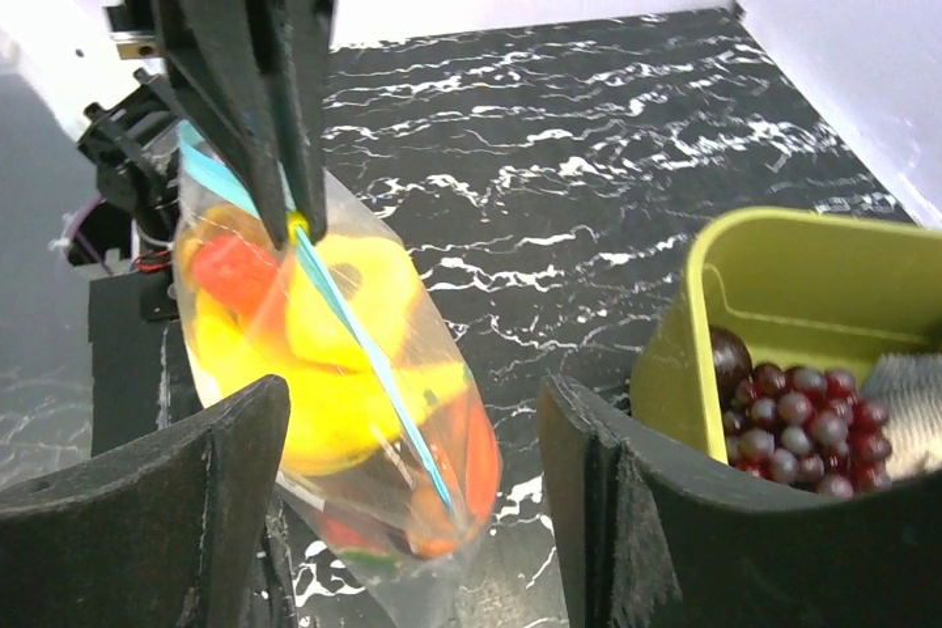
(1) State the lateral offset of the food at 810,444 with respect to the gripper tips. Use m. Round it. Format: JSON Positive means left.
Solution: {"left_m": -0.25}
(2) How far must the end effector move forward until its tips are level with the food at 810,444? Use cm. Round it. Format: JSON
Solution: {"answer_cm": 8}
